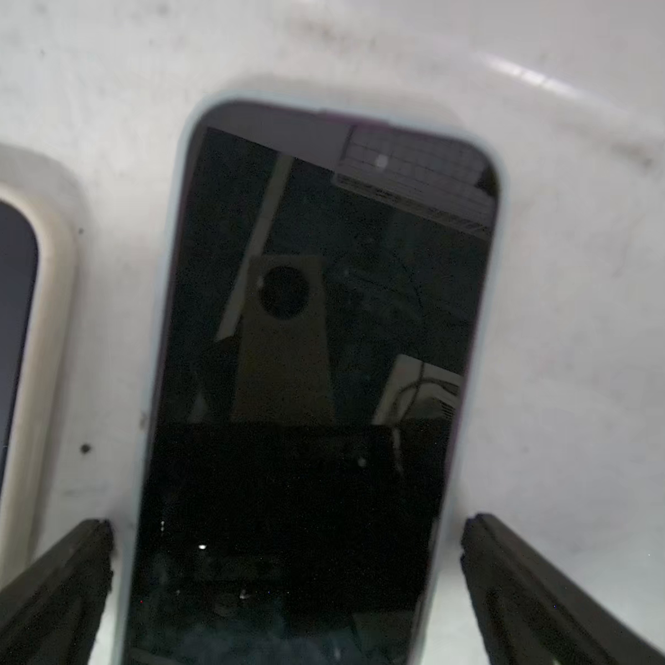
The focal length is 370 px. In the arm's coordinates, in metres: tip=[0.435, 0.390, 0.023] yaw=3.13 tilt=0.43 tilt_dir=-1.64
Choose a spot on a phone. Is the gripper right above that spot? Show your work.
Phone: at (337, 213)
Going straight down, the gripper lands at: (286, 538)
Gap right in the image ≈ 0.011 m
Gap up in the image ≈ 0.075 m
Image right, in the arm's axes = (cos(yaw), sin(yaw)) = (cos(3.13), sin(3.13)) = (-1.000, 0.012)
Image up, in the arm's axes = (-sin(yaw), cos(yaw)) = (-0.012, -1.000)
Move = gap right × image right + gap up × image up = 0.011 × (-1.000, 0.012) + 0.075 × (-0.012, -1.000) = (-0.012, -0.075) m
Target = tip + move = (0.435, 0.390) + (-0.012, -0.075) = (0.423, 0.315) m
Length of the move = √((-0.012)² + (-0.075)²) = 0.076 m
Lined up (within 0.02 m)? 0.076 ≥ 0.02, so no
